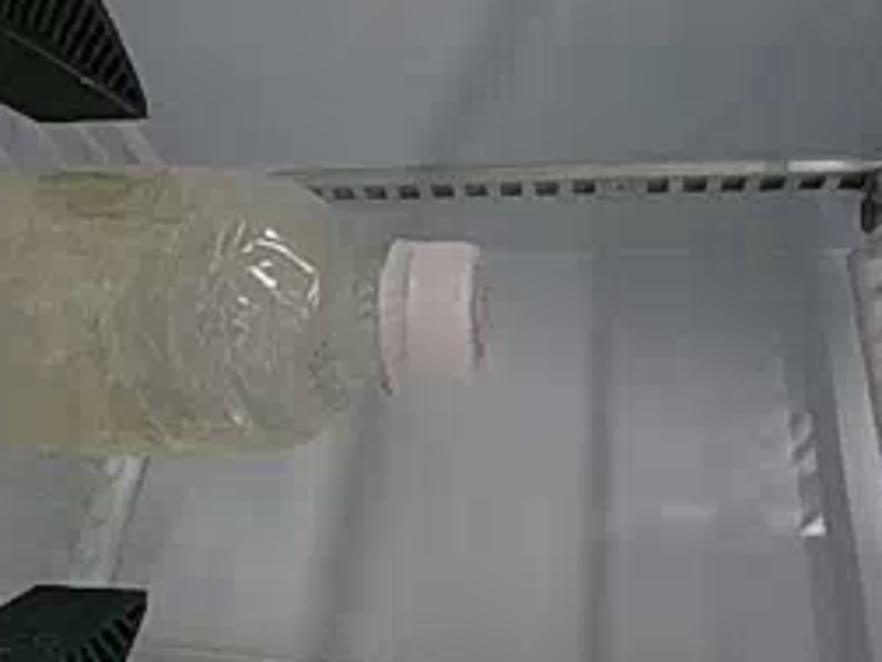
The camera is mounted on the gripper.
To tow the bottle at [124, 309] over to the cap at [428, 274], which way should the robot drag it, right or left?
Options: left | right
right
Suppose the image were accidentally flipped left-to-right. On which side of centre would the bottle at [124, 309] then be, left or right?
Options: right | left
right
